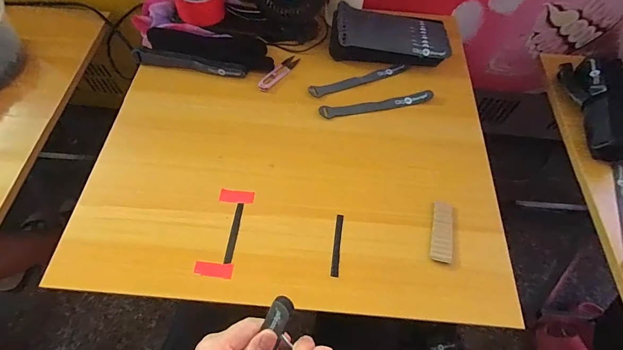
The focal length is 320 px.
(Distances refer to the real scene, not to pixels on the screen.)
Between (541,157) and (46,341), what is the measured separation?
1.546 meters

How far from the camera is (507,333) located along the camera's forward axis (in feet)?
2.959

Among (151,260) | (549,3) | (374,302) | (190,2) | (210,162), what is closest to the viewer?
(374,302)

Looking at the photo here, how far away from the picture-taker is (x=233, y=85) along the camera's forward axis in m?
0.557

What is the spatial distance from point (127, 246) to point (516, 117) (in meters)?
1.178

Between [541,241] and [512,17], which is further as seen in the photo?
[541,241]

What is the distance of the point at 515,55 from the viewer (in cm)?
74.7

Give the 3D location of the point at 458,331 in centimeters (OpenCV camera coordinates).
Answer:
(37.2, 39.6, 81.9)

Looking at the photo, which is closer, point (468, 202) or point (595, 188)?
point (468, 202)

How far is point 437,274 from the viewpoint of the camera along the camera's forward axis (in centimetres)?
41.4

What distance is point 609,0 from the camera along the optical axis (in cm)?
61.8

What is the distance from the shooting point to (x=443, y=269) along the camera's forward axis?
419mm

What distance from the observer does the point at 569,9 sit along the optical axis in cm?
64.4

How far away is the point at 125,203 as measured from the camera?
45.9 cm

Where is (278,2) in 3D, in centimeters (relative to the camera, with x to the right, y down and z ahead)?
(-5.9, -31.3, 58.8)

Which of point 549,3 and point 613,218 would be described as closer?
point 613,218

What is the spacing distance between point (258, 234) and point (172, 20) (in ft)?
1.524

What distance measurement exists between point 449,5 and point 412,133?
1.108ft

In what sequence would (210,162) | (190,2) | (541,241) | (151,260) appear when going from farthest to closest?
(541,241) → (190,2) → (210,162) → (151,260)

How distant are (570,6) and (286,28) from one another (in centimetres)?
55.8

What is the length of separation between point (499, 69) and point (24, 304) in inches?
57.67

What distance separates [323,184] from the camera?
0.483 meters

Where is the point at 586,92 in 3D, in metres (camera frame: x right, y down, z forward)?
(0.491, -0.148, 0.577)
